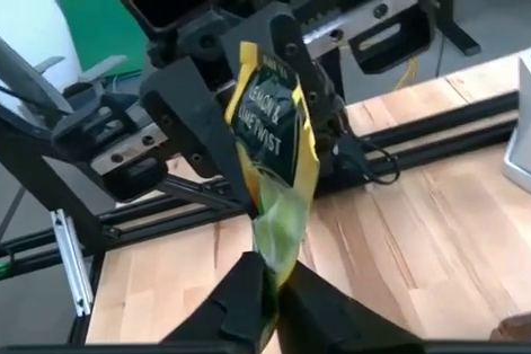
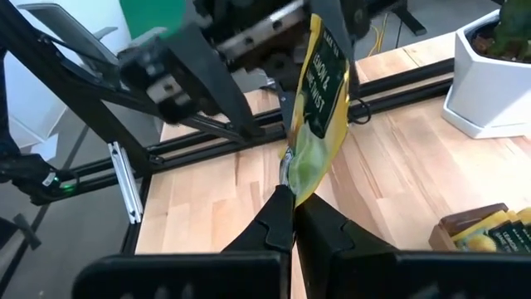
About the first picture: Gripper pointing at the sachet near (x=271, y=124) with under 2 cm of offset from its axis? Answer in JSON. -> {"value": false}
